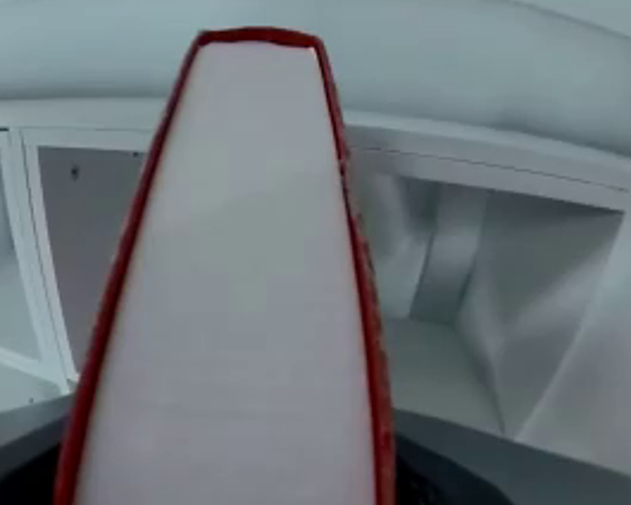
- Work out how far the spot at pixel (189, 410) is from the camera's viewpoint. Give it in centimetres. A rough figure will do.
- Approx. 7 cm.
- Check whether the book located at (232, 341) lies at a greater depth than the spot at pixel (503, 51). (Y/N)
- N.
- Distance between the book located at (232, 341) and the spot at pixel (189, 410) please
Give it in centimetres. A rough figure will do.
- Approx. 2 cm.
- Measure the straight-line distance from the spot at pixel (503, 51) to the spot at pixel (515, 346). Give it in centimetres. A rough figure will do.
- Approx. 32 cm.
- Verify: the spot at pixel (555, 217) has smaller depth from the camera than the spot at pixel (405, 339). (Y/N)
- Y.
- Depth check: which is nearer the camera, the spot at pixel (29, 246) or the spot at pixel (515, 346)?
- The spot at pixel (29, 246).
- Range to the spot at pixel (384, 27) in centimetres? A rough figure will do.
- Approx. 35 cm.
